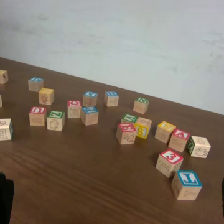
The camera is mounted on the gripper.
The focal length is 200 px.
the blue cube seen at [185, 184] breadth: 4.3 centimeters
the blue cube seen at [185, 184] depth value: 28.7 centimeters
